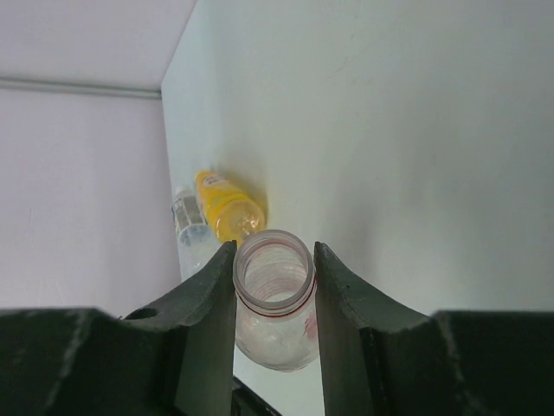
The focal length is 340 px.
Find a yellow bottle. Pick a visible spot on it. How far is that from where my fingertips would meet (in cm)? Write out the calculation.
Where the fingertips would meet: pixel (278, 248), depth ≈ 14.9 cm
Yellow bottle: pixel (235, 217), depth ≈ 42.8 cm
Ahead = object depth - fingertip depth = 42.8 - 14.9 = 27.9 cm
Right of the fingertips ≈ -5.5 cm
Down from the fingertips ≈ -0.8 cm
Distance = sqrt(ahead^2 + right^2 + down^2) = sqrt(27.9^2 + (-5.5)^2 + (-0.8)^2) = 28.4 cm
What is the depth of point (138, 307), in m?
0.915
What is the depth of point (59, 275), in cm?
83.3
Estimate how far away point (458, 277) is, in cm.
22.3
